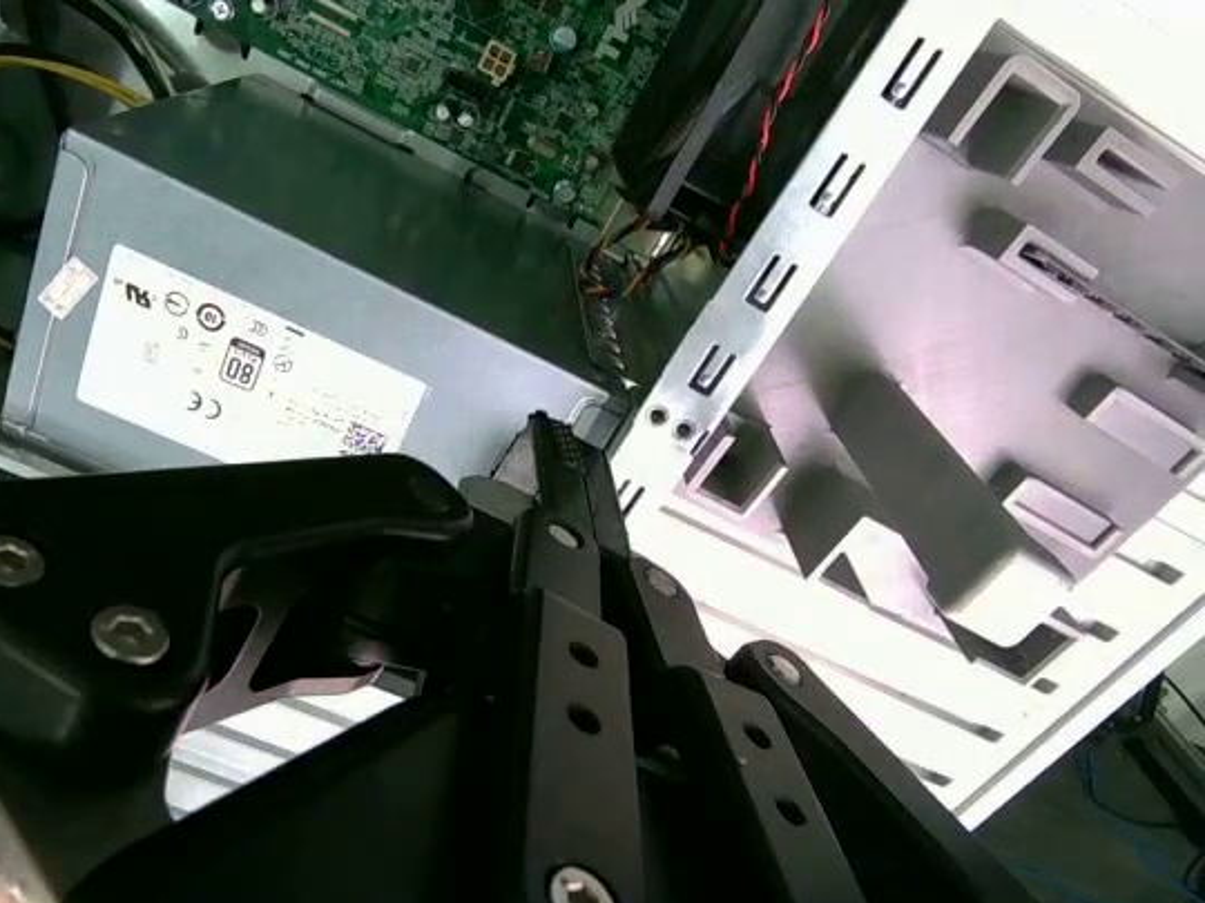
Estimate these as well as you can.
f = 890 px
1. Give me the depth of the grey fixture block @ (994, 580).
Looks like 25.0 centimeters.
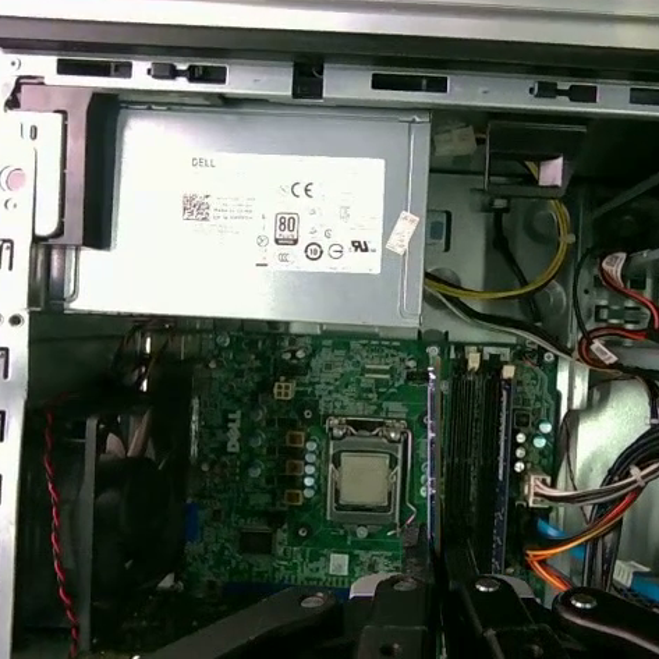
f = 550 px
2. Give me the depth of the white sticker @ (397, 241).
Looks like 20.4 centimeters.
